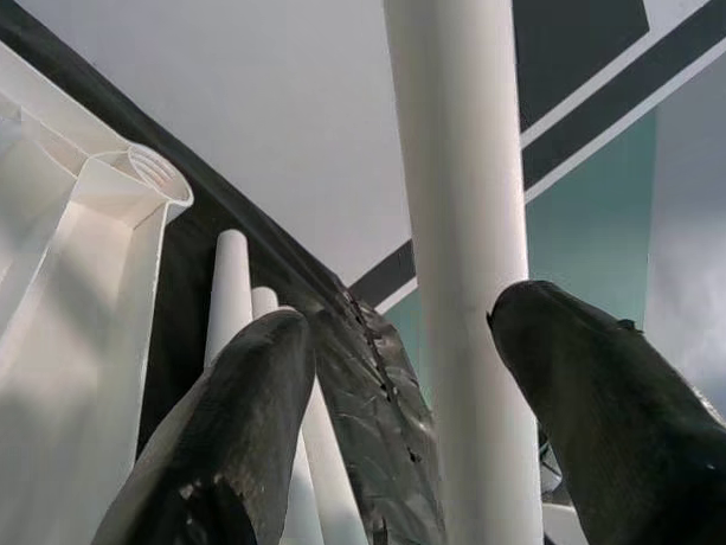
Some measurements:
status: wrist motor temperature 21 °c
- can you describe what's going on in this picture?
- two dark, worn gripper fingers reach in from the bottom, with a long white pole running between them. there are more white rods and a white molded plastic-looking piece on the left, next to some crinkled black sheeting. behind it all is a pale surface with dark stripes and a teal patch.
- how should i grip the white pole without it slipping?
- close the jaws evenly on both sides of it and squeeze just firmly enough to hold it steady.
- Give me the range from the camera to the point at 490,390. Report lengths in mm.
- 109 mm
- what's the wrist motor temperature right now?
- the wrist motor is at 21 °c.
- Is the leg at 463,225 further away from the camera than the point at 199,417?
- Yep
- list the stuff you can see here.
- a thick white pole, some thinner white rods, a white molded piece, black crinkled sheeting, two dark gripper fingers and a pale surface with dark and teal areas.
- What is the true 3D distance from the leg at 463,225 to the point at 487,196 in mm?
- 8 mm
